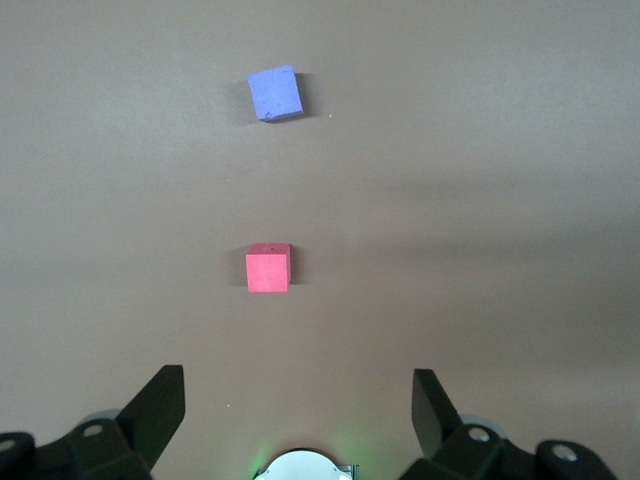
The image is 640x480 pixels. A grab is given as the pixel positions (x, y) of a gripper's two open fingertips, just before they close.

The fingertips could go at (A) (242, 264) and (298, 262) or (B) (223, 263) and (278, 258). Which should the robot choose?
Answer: A

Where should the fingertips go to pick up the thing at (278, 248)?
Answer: [[244, 266], [296, 265]]

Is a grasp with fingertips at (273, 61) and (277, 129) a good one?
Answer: Yes

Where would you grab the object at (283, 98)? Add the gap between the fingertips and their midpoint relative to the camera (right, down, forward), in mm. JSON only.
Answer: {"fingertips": [[249, 103], [306, 89]], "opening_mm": 82, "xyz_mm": [-63, -207, 540]}

